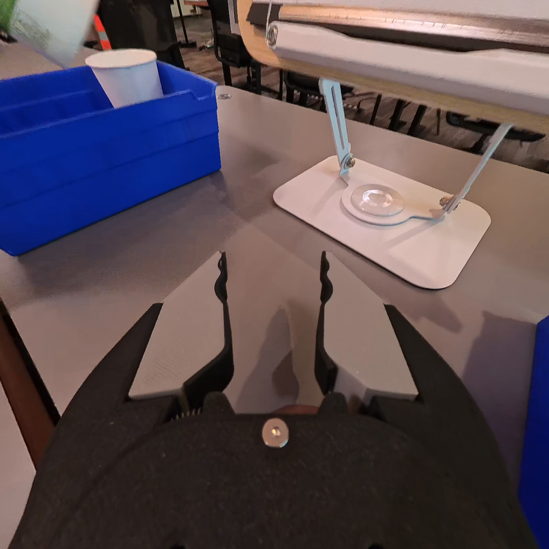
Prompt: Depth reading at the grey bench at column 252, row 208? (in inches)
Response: 11.5 inches

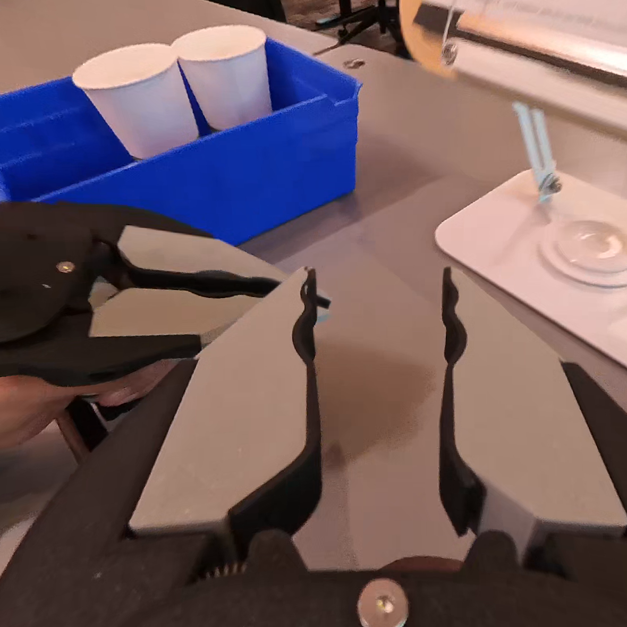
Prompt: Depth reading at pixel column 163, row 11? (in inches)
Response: 37.7 inches

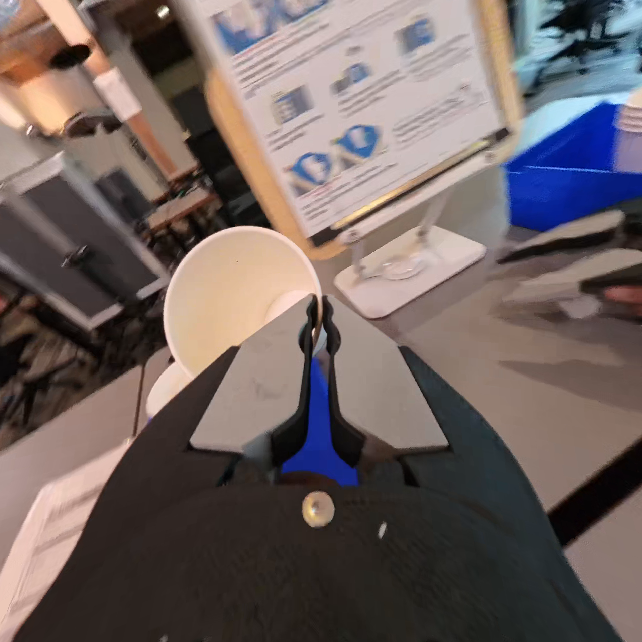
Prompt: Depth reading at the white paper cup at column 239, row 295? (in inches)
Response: 6.8 inches

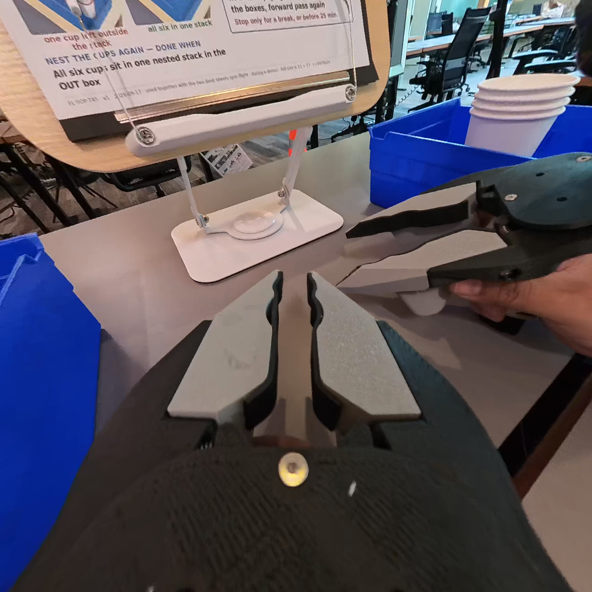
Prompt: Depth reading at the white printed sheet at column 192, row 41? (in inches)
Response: 7.6 inches

